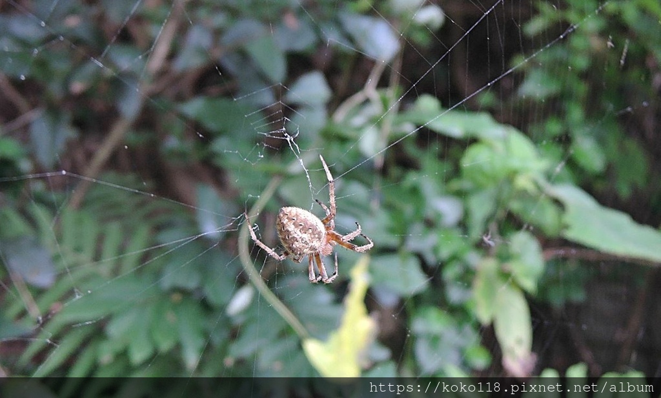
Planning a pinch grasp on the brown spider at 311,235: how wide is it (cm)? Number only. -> 3.6
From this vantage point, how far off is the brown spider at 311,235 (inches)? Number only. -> 8.5
